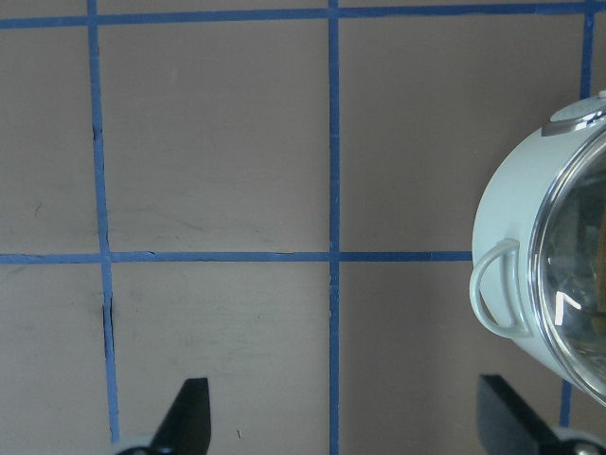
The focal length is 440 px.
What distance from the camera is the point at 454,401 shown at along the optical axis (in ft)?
1.498

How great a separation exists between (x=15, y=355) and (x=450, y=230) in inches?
19.00

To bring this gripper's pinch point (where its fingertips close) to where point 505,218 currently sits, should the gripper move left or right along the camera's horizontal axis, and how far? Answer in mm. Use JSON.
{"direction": "right", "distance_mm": 144}

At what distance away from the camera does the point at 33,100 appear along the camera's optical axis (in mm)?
444

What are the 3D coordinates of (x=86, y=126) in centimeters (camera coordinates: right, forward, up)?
(-22.4, 44.5, 10.2)

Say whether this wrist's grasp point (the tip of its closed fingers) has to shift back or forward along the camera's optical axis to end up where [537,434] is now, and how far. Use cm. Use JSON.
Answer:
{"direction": "back", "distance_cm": 5.0}

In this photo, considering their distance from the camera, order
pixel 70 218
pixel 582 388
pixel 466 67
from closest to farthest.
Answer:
pixel 582 388 → pixel 466 67 → pixel 70 218

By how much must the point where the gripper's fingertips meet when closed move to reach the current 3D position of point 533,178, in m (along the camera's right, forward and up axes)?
(0.157, 0.165, 0.094)

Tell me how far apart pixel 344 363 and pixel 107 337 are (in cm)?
25.4

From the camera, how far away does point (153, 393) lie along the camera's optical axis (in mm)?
472

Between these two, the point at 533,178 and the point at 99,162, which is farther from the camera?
the point at 99,162

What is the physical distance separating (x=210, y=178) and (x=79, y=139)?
141mm

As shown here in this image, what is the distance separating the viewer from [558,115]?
1.167ft

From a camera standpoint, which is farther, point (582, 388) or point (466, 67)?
point (466, 67)

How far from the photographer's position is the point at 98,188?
45.1 cm

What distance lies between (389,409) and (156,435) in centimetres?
39.5

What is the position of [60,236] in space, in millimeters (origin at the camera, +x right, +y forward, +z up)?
(-259, 458, -10)

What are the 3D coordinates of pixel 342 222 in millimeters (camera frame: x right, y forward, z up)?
(36, 443, 4)

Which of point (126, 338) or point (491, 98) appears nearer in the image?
point (491, 98)

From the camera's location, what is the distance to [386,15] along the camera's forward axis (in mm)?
421

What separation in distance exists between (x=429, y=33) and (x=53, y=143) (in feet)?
1.285

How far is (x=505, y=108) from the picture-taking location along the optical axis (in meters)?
0.424

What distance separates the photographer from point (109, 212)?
1.487 ft

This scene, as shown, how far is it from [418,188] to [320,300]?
0.151 meters

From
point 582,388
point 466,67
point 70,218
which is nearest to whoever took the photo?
point 582,388

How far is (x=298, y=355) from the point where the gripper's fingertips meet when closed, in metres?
0.310

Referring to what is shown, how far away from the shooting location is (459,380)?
0.454 metres
